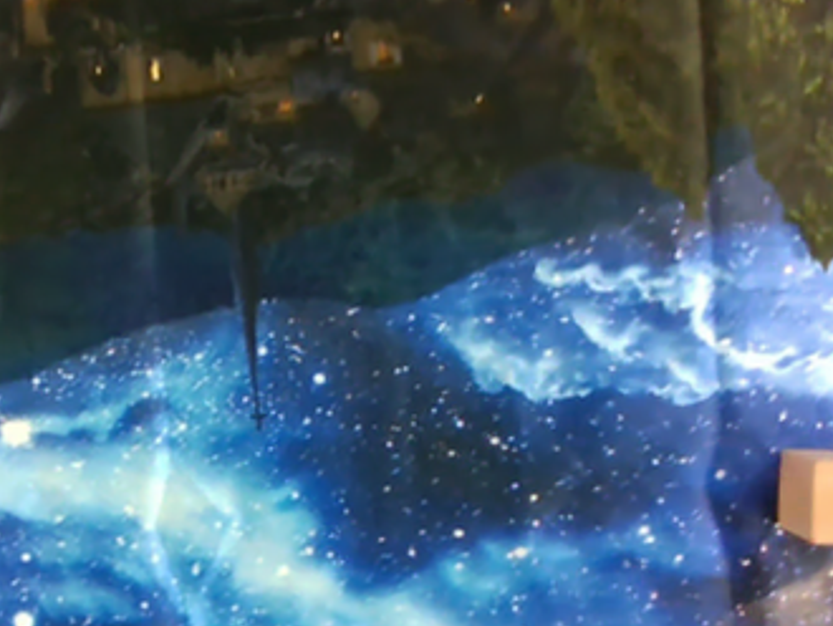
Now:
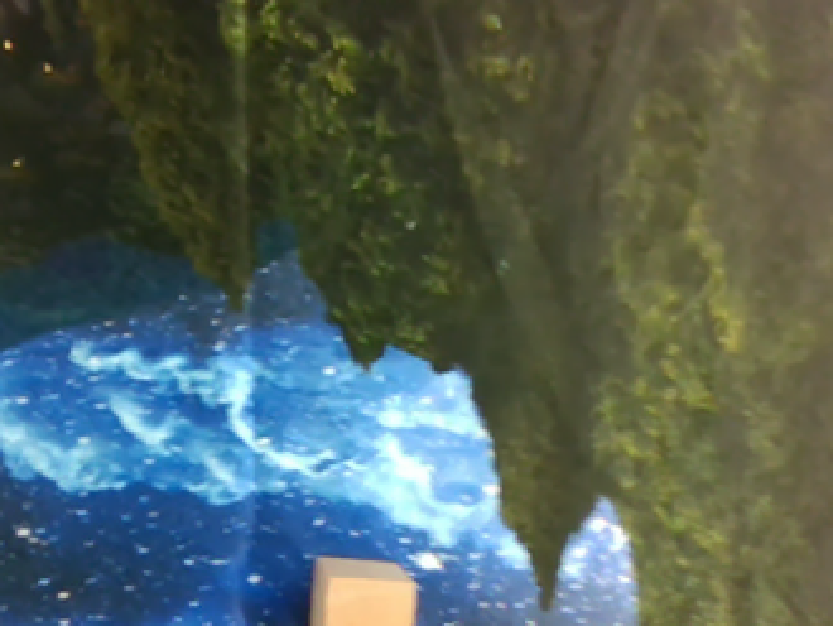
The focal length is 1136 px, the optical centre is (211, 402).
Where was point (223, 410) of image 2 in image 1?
[684, 314]
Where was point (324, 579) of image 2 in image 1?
[801, 467]
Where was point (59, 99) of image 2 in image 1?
[517, 36]
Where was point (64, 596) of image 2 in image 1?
[534, 499]
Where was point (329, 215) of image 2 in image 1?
[783, 120]
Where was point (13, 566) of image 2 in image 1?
[486, 473]
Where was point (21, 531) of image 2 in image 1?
[493, 440]
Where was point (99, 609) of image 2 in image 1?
[569, 509]
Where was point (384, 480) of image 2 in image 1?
out of view
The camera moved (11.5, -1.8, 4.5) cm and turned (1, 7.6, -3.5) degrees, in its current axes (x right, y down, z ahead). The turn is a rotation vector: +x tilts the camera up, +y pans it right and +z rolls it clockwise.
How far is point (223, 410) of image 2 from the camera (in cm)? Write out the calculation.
Match in image 1: (684, 314)
Lens distortion: small
With the camera's turn undone = (684, 314) rotated by (-1, -7.6, 3.5) degrees = (519, 361)
Disparity in x = 519 − 223 = 296 px
Pixels from centre = 519 − 211 = 308 px
Depth = (focal length × move right − pixels from centre × move ahead) ÷ disparity = (1136 × 11.5 − 308 × 4.5) ÷ 296 = (13064 − 1386) ÷ 296 = 11678 ÷ 296 = 39.5 cm
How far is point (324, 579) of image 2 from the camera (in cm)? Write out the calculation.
Match in image 1: (801, 467)
Lens distortion: small
With the camera's turn undone = (801, 467) rotated by (-1, -7.6, 3.5) degrees = (616, 512)
Disparity in x = 616 − 324 = 292 px
Pixels from centre = 616 − 211 = 405 px
Depth = (focal length × move right − pixels from centre × move ahead) ÷ disparity = (1136 × 11.5 − 405 × 4.5) ÷ 292 = (13064 − 1822.5) ÷ 292 = 11241.5 ÷ 292 = 38.5 cm
